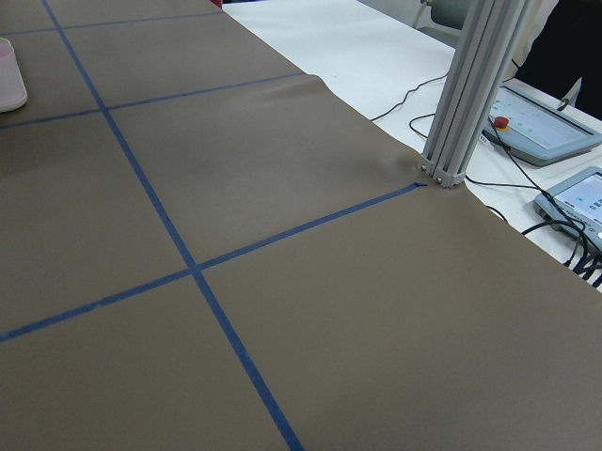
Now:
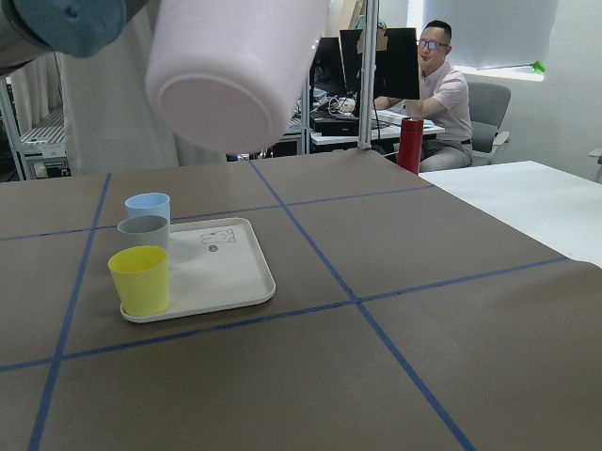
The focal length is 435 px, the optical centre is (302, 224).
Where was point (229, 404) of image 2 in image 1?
out of view
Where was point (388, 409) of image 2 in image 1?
[100, 179]
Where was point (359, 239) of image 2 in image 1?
[128, 59]
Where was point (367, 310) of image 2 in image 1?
[112, 117]
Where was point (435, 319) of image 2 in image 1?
[168, 120]
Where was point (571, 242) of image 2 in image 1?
[340, 67]
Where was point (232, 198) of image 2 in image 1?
[3, 21]
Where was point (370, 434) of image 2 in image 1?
[78, 195]
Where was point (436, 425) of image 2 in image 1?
[135, 186]
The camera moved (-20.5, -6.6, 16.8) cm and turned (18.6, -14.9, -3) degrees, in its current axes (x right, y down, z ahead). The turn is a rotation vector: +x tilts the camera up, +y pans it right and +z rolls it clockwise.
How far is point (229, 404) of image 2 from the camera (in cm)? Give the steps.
Match in image 1: out of view, so can't triangulate
Estimated depth ≈ 46.5 cm
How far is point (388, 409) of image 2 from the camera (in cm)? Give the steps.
Match in image 1: (100, 179)
Lens distortion: small
With the camera's turn undone = (100, 179) rotated by (-18.6, 14.9, 3) degrees = (223, 313)
Parallax in x = 223 - 388 = -165 px
Pixels from centre = 223 - 302 = -79 px
Depth = (focal length * move right - pixels from centre * move ahead) / parallax = (435 * (-20.5) - (-79) * 16.8) / (-165) = (-8917.5 - (-1327.2)) / (-165) = -7590.3 / (-165) = 46.0 cm
